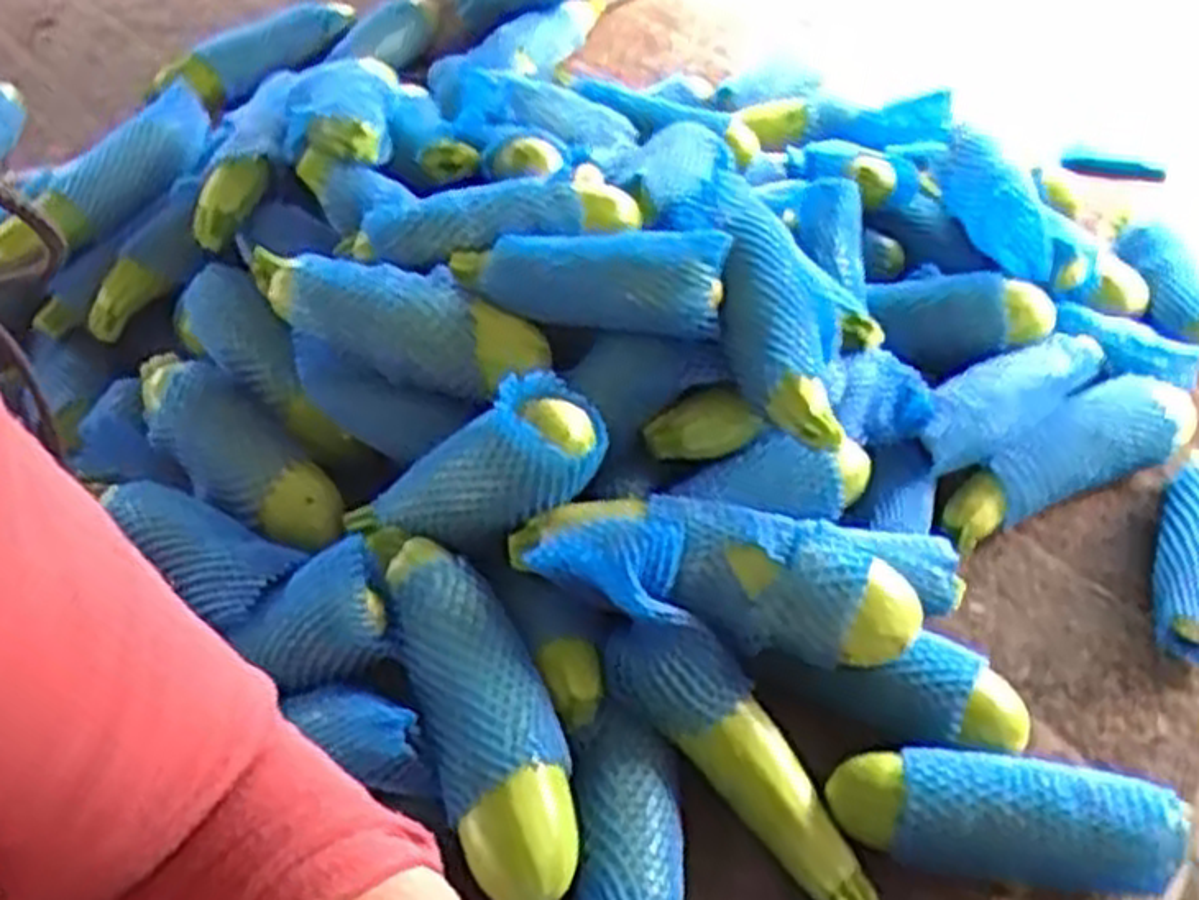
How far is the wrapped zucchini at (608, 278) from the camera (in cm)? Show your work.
Edges: (451, 269), (723, 269)
True span ≈ 19.8 cm
Span in pixels = 723 − 451 = 272 px
Focal length ≈ 1210 px
Distance = focal length × true span / span in pixels = 1210 × 19.8 / 272 = 88.1 cm
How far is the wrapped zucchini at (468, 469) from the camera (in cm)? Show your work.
Edges: (362, 531), (549, 371)
True span ≈ 16.7 cm
Span in pixels = √((549 − 362)² + (531 − 371)²) = 246 px
Distance = focal length × true span / span in pixels = 1210 × 16.7 / 246 = 82.1 cm
